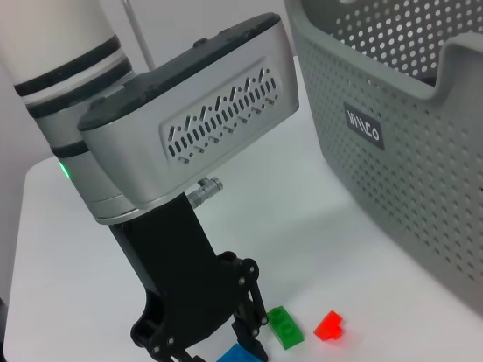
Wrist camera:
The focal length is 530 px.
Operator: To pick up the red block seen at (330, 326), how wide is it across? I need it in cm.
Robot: 1.5 cm
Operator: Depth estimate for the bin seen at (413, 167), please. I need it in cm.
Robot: 32.8 cm
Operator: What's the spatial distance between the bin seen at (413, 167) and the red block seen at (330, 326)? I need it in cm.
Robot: 11.9 cm
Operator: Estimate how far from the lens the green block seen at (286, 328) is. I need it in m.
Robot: 0.376 m
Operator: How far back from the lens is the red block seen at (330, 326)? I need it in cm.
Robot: 36.2 cm
